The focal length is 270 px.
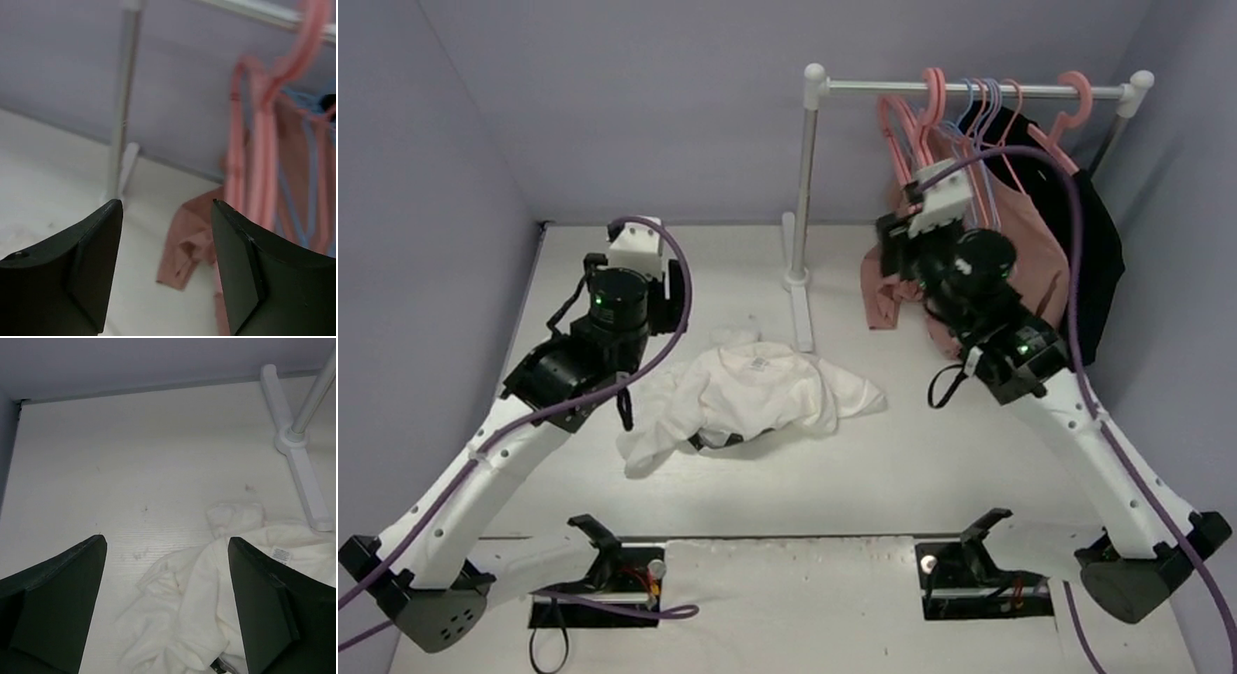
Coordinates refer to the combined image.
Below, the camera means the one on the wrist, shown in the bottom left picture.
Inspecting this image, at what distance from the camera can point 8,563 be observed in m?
0.497

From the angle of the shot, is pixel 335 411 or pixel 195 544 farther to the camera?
pixel 335 411

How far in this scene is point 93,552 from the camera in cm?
13.2

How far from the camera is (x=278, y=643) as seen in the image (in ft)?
0.248

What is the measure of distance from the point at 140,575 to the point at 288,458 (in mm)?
343

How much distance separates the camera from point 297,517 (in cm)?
46.7

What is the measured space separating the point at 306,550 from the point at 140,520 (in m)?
0.277

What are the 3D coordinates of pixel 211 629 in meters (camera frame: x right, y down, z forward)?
(0.058, 0.165, 0.360)

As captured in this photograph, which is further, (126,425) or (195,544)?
(126,425)

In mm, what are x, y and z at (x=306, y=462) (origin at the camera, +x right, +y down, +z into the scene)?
(250, -79, 483)

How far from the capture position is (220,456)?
0.530 meters

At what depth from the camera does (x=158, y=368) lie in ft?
1.934

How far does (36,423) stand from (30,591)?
63.4cm

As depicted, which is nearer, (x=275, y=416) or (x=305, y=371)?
(x=275, y=416)

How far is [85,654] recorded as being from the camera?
422mm

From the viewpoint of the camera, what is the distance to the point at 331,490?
0.478m

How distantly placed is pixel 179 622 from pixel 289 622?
1.107 ft
